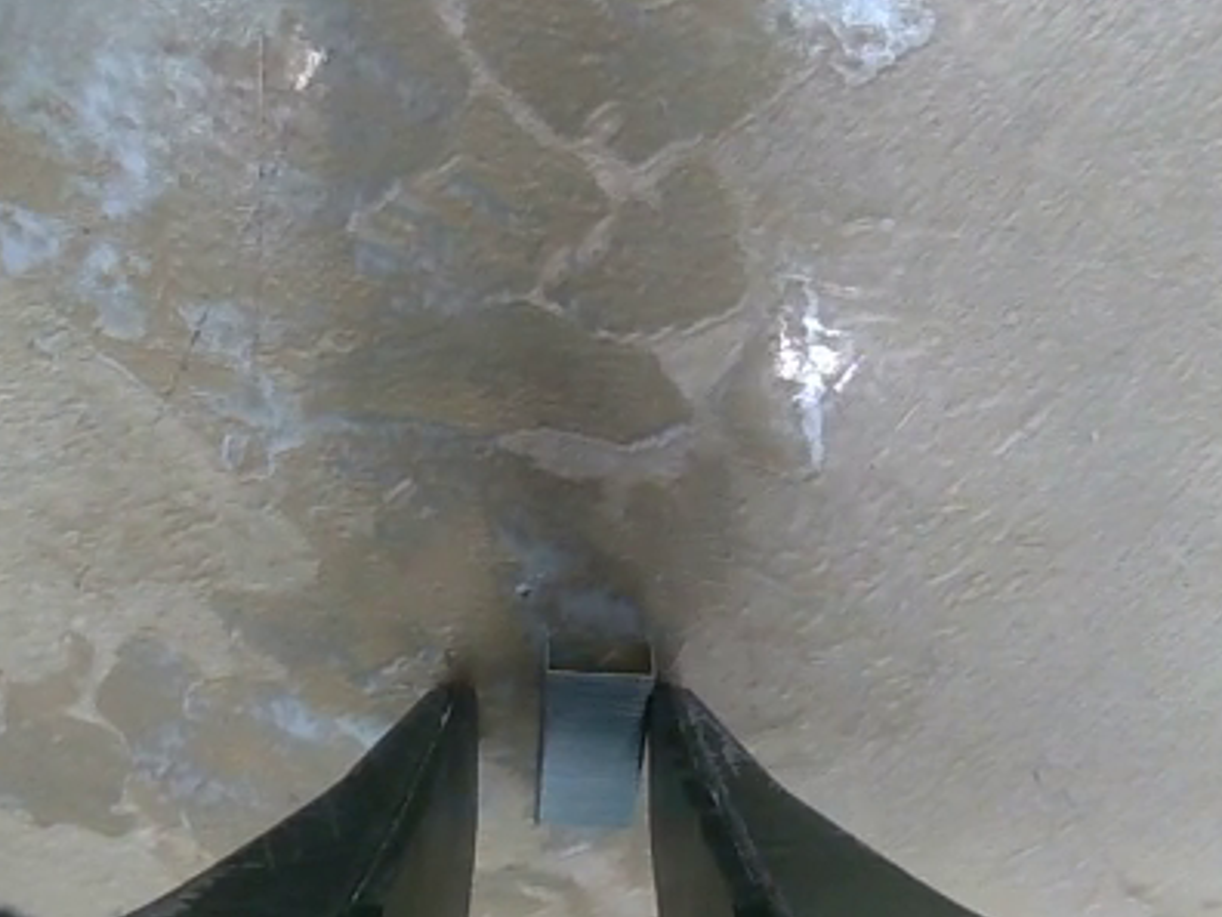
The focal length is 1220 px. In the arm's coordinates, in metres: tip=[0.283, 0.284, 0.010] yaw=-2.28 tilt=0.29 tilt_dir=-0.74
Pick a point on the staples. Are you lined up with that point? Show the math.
Staples: at (594, 742)
Spot straight below the gripper: (559, 711)
Offset right in the image ≈ 0.004 m
Offset up in the image ≈ -0.003 m
Image right, in the arm's axes = (cos(yaw), sin(yaw)) = (cos(-2.28), sin(-2.28)) = (-0.651, -0.759)
Image up, in the arm's axes = (-sin(yaw), cos(yaw)) = (0.759, -0.651)
Move = offset right × image right + offset up × image up = 0.004 × (-0.651, -0.759) + (-0.003) × (0.759, -0.651) = (-0.005, -0.001) m
Goal = tip + move = (0.283, 0.284) + (-0.005, -0.001) = (0.278, 0.283) m
Distance to move = √((-0.005)² + (-0.001)²) = 0.005 m
Lined up (within 0.02 m)? 0.005 < 0.02, so yes
